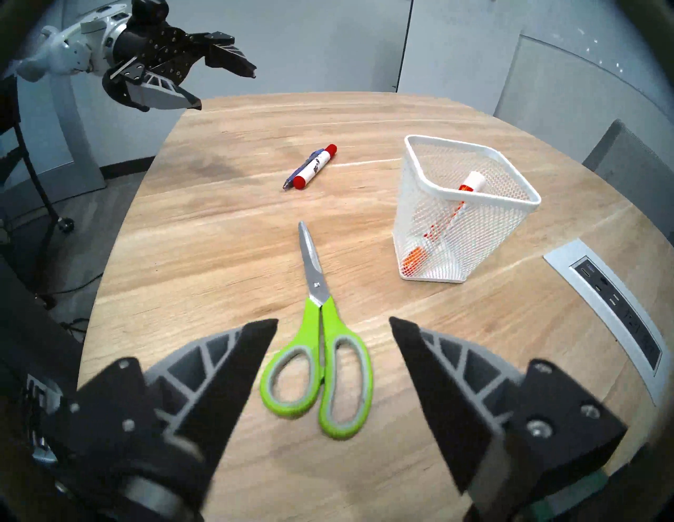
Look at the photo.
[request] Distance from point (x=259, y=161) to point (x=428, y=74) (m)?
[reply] ~2.076 m
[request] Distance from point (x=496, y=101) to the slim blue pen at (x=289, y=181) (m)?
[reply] ~2.827 m
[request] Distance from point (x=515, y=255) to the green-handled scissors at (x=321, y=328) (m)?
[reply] ~0.252 m
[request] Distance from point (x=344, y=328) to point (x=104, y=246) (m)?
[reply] ~1.621 m
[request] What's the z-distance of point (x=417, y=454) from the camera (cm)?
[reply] ~14.7 cm
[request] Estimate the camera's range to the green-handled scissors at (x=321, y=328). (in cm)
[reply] ~20.2 cm
